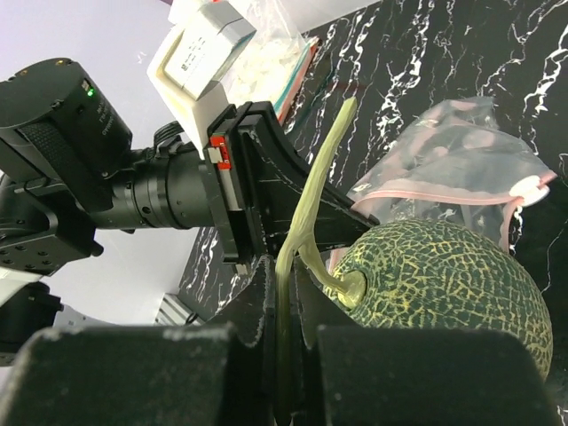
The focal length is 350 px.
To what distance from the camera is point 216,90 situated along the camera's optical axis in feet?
0.658

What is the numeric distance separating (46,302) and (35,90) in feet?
1.182

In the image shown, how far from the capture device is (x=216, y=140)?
18.9 centimetres

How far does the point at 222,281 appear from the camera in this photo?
0.761 meters

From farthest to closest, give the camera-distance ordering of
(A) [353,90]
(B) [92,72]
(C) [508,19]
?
(B) [92,72]
(A) [353,90]
(C) [508,19]

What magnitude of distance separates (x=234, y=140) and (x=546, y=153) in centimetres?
36.8

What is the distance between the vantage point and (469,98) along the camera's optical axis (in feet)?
1.543

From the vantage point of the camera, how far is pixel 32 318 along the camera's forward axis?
424 millimetres

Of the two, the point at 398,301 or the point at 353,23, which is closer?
the point at 398,301

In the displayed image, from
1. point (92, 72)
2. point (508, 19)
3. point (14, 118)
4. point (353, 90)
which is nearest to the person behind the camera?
point (14, 118)

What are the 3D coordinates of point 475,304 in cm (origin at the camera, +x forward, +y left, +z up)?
(13.3, -7.3, -3.4)

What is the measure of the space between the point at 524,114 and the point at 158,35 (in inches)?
31.64

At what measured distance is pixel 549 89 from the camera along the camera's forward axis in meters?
0.399

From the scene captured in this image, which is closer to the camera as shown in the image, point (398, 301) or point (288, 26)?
point (398, 301)

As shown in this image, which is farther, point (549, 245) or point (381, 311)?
point (549, 245)

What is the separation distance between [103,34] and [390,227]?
0.860 m

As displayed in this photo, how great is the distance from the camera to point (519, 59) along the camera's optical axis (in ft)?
1.431

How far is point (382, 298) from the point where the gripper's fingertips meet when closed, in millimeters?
49

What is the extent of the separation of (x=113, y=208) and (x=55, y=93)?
0.264 feet

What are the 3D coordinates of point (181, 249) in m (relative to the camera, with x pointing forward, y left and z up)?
(0.956, 0.292, -0.091)

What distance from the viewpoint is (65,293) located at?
0.803 m

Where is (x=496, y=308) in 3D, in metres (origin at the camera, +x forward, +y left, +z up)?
(0.132, -0.080, -0.035)

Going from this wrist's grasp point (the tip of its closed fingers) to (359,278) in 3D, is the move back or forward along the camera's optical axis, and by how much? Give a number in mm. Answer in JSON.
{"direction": "forward", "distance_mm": 19}

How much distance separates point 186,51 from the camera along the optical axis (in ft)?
0.560

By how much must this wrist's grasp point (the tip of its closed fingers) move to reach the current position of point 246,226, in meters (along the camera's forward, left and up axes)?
(0.083, 0.026, 0.013)

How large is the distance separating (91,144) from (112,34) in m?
0.745

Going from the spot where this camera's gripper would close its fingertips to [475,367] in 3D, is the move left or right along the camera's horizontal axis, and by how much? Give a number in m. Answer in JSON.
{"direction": "right", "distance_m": 0.019}
